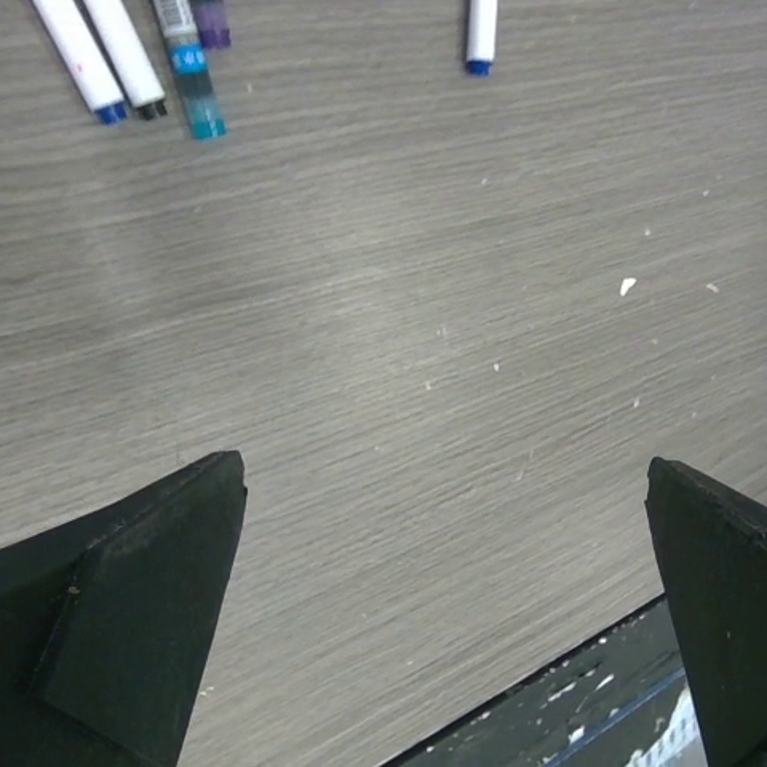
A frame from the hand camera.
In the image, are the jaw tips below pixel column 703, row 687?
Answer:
no
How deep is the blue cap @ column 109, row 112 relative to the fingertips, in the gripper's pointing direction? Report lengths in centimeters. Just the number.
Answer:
10.4
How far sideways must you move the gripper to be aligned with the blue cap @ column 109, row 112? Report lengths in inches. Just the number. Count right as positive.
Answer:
-3.8
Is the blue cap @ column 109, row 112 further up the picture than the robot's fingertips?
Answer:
yes
